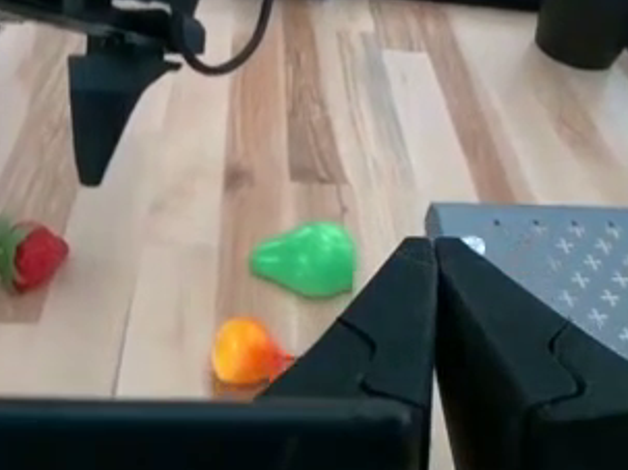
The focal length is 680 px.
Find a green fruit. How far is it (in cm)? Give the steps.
Position in the image: (301, 259)
Endpoints: (251, 259), (355, 259)
Span in pixels = 355 - 251 = 104 px
Actual span ≈ 5.9 cm
Distance from the camera = focal length · actual span / span in pixels = 680 · 5.9 / 104 = 38.6 cm
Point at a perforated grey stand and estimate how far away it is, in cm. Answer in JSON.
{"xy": [591, 257], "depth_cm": 24.7}
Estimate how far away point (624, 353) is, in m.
0.215
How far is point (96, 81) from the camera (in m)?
0.354
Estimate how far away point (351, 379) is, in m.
0.062
